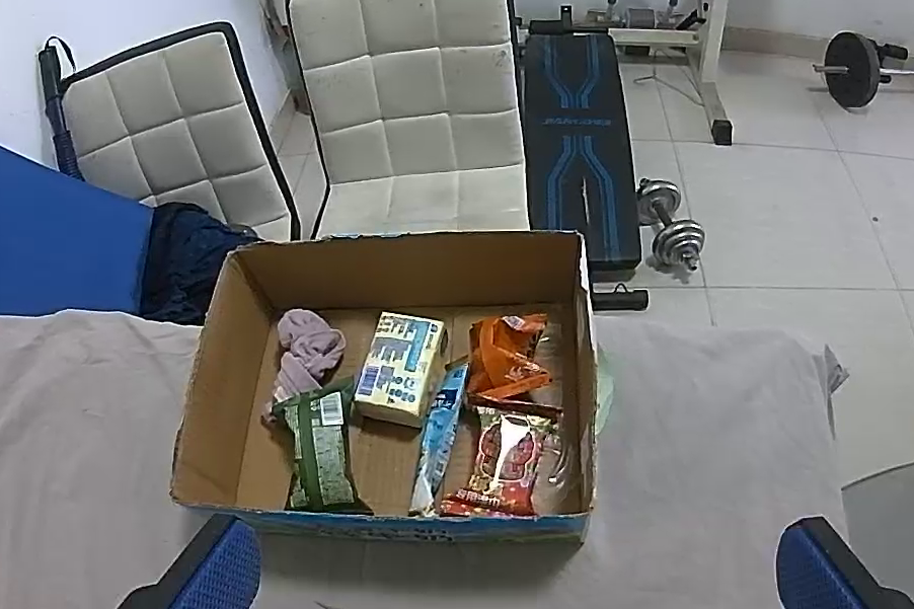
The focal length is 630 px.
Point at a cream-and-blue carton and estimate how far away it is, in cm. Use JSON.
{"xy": [400, 367], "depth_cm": 53.2}
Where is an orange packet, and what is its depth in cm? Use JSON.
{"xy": [511, 352], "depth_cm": 54.4}
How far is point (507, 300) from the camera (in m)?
0.601
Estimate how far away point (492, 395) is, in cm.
52.6
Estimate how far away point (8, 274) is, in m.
0.689
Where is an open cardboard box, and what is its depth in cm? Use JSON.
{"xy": [218, 364], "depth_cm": 50.5}
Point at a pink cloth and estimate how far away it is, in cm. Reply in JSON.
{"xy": [307, 349], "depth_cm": 54.5}
